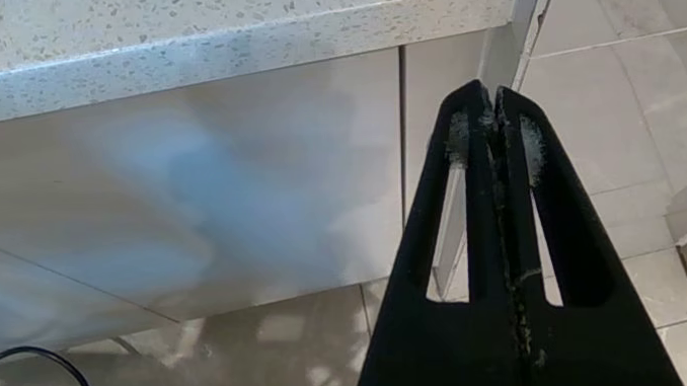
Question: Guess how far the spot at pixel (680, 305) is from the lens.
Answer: 106.1 cm

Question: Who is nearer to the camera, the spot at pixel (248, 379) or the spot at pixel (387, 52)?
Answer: The spot at pixel (387, 52)

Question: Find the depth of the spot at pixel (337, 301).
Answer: 111.1 cm

